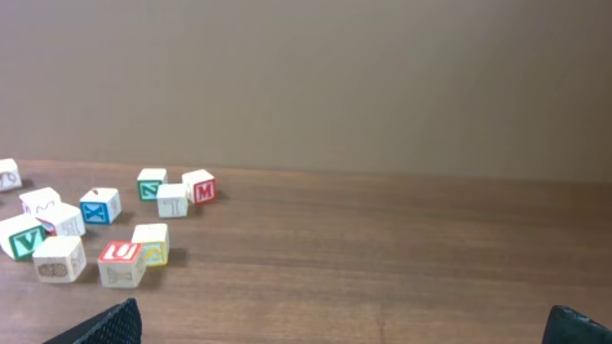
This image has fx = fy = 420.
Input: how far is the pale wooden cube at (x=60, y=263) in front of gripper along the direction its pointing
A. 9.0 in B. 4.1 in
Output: A
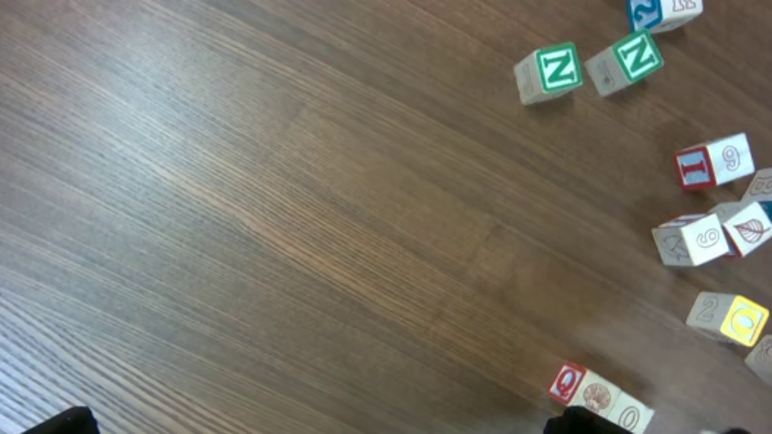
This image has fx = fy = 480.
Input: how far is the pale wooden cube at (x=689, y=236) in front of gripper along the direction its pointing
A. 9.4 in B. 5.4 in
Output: A
